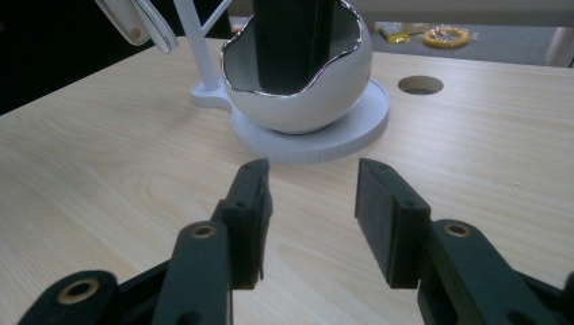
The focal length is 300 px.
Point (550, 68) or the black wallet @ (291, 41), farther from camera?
point (550, 68)
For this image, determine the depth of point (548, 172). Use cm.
22.2
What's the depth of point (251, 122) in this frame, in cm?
30.5
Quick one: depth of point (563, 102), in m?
0.284
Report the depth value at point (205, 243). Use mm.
64
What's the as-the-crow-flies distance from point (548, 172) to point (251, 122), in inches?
10.0
